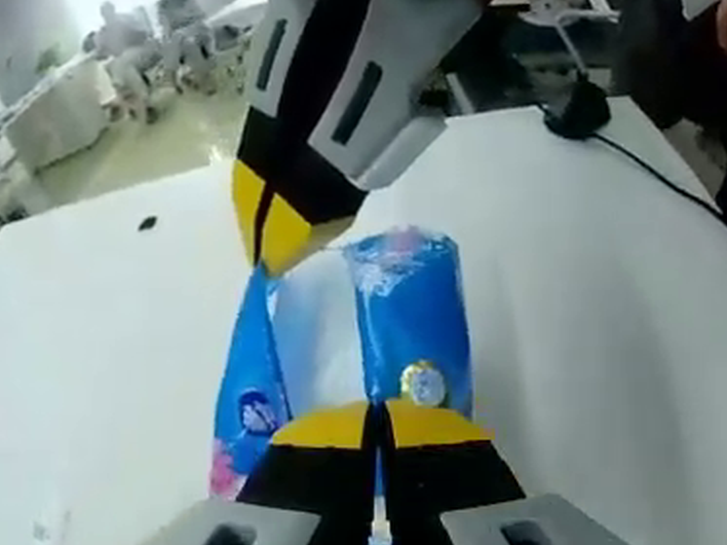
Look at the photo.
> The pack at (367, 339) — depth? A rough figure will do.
135 millimeters
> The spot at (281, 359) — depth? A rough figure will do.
149 millimeters
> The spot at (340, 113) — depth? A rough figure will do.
118 millimeters
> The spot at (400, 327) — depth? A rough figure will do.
135 millimeters
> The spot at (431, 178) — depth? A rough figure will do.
381 millimeters
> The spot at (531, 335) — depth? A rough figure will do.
254 millimeters
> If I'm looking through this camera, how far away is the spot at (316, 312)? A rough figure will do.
154 millimeters
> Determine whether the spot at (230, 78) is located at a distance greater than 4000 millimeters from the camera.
nope
